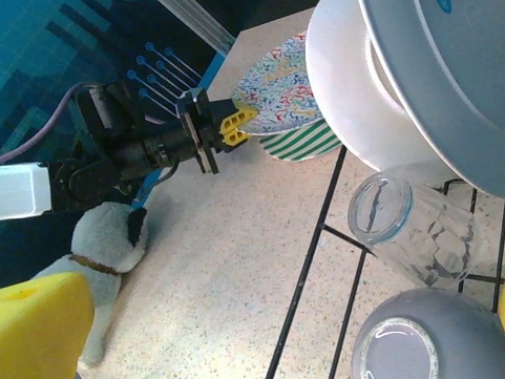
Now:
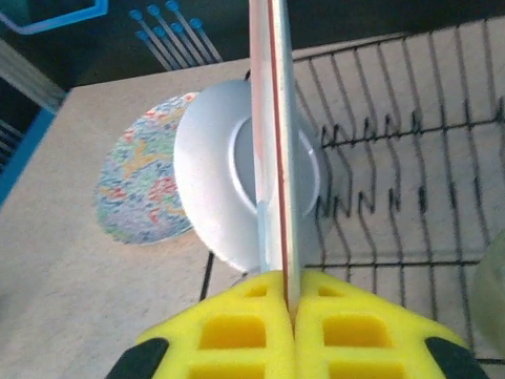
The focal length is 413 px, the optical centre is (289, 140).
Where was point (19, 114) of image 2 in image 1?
[198, 58]
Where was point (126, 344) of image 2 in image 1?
[270, 250]
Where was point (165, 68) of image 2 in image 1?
out of view
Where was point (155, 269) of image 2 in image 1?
[300, 185]
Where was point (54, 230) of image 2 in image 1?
hidden
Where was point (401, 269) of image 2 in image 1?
out of view
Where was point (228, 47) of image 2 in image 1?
out of view
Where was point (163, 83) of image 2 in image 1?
hidden
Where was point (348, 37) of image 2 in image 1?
out of view
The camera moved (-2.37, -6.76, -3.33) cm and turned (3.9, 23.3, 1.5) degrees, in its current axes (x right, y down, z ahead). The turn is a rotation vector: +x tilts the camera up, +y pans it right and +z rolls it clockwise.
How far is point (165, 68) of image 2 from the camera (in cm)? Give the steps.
In image 1: out of view, so can't triangulate
Estimated depth ≈ 74.9 cm
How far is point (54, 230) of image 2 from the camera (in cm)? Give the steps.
In image 1: hidden, so can't triangulate
Estimated depth ≈ 62.4 cm
